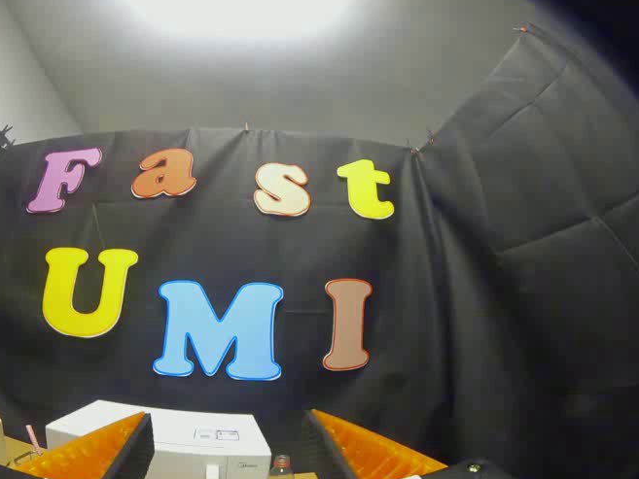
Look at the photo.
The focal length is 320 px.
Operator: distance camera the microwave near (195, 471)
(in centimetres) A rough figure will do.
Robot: Somewhere near 33 cm.
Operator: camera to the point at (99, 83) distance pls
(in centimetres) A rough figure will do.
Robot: About 169 cm from the camera.
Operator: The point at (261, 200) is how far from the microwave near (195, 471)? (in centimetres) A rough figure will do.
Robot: That's roughly 85 cm.
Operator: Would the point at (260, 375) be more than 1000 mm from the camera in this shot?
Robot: No
